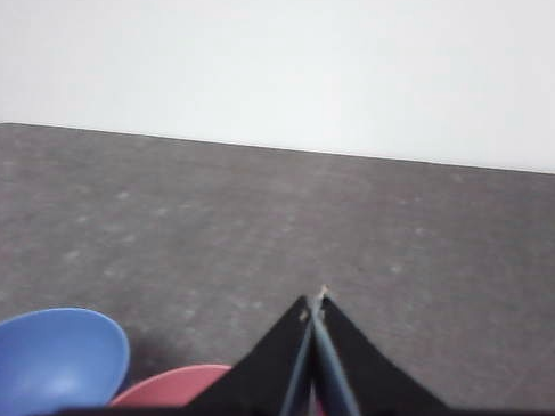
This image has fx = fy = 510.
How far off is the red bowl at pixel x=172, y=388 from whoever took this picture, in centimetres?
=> 38 centimetres.
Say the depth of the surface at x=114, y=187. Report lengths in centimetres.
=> 77 centimetres.
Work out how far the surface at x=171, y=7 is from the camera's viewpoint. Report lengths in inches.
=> 31 inches.
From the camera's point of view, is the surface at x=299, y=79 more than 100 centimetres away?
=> Nope.
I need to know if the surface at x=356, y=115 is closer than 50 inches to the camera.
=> Yep.
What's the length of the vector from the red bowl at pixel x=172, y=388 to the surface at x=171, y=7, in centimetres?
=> 61 centimetres.
